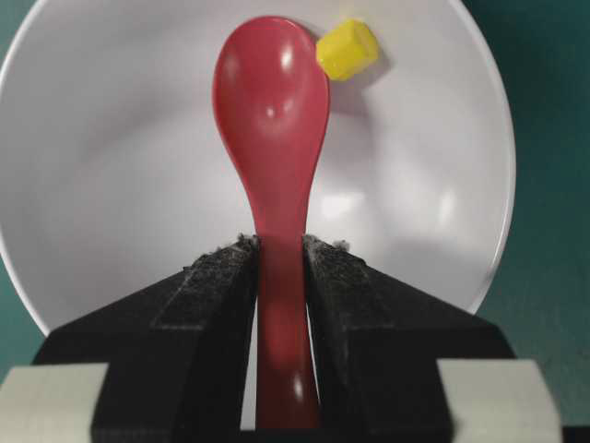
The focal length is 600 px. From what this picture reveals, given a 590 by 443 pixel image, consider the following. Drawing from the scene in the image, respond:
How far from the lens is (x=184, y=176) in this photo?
23.3cm

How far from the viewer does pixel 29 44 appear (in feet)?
0.595

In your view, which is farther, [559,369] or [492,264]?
[559,369]

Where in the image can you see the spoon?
(271,101)

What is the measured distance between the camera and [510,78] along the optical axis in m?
0.226

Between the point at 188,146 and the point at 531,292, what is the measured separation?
0.145m

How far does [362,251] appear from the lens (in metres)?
0.214

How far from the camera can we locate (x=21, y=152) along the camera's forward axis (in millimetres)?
193

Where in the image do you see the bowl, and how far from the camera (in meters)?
[120,184], 0.224 meters

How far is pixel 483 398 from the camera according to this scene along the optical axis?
0.237 ft

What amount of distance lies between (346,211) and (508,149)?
7.4 cm

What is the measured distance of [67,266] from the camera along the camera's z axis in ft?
0.666

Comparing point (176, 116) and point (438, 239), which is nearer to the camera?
point (438, 239)

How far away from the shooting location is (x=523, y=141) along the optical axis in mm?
228

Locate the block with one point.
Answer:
(348, 50)

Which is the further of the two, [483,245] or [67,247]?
[67,247]

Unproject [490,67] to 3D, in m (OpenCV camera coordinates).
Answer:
(0.053, -0.043, 0.159)

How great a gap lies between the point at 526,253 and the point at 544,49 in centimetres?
7.7

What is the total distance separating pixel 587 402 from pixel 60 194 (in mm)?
215

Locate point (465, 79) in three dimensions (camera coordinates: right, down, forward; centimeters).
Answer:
(4.9, -4.2, 16.9)
